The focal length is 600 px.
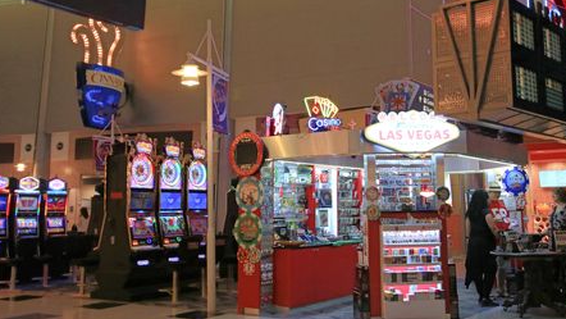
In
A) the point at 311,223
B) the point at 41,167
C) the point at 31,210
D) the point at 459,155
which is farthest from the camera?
the point at 41,167

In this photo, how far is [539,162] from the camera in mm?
16248

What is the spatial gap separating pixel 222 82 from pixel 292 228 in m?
2.42

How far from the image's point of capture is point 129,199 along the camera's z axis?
32.2 feet

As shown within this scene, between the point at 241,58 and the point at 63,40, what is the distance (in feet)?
21.3

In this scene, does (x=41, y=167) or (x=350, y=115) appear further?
(x=41, y=167)

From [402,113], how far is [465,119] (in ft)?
5.79

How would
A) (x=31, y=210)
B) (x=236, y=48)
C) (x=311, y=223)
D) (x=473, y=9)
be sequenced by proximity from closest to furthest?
(x=473, y=9), (x=311, y=223), (x=31, y=210), (x=236, y=48)

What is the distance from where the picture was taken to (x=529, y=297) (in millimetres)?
7494

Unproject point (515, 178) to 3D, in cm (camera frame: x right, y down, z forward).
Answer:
(433, 36, 1085)

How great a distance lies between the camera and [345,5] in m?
15.4

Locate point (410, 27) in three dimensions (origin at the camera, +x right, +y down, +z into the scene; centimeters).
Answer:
(311, -322, 1431)

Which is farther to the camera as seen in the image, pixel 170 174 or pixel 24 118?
pixel 24 118

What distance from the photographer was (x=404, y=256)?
7383 mm

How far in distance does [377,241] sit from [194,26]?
39.0ft

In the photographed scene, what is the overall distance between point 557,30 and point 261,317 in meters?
5.12

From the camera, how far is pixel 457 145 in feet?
25.2

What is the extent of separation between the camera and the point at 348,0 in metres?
15.3

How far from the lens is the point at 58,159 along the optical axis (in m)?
20.4

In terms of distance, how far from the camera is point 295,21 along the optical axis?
1606 cm

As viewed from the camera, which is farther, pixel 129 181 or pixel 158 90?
pixel 158 90

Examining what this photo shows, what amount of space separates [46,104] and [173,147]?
10.5 m

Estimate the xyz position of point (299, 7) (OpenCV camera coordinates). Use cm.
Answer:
(44, -412, 1604)
